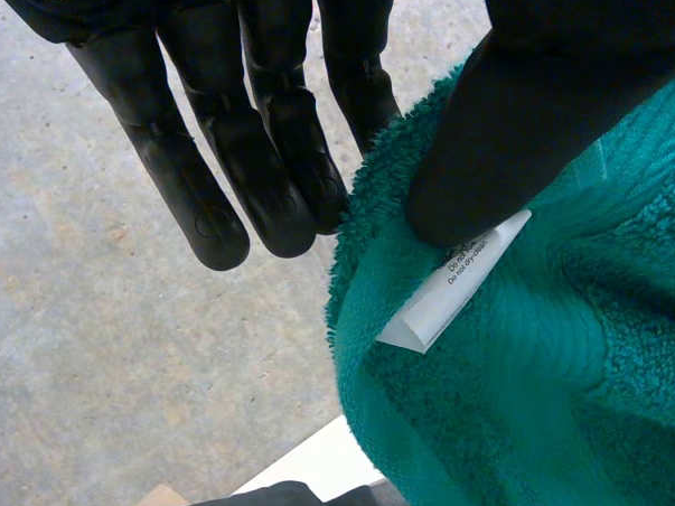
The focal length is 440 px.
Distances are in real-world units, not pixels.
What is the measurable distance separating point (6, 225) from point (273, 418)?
456 millimetres

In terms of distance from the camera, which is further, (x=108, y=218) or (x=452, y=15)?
(x=452, y=15)

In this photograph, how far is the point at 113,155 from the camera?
626 mm

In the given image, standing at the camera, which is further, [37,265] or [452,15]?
[452,15]

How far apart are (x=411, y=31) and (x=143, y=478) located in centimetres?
83.5

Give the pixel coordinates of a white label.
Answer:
(456, 282)

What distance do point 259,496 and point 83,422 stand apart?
1.301 feet

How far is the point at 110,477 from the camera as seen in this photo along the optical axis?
59.6 centimetres

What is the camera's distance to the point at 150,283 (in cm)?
62.8

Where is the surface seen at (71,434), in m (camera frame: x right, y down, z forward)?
(-0.361, 0.247, 0.586)

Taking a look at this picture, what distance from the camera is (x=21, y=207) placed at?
58.8 cm

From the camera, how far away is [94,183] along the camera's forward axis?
24.26 inches

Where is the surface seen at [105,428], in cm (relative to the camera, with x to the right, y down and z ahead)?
(-32.0, 24.2, 59.9)

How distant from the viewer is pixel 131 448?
60.6 centimetres

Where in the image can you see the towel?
(517, 392)

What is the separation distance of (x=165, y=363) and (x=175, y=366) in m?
0.015

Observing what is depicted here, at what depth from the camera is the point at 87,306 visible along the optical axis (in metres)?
0.603

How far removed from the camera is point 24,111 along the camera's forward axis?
59.7cm
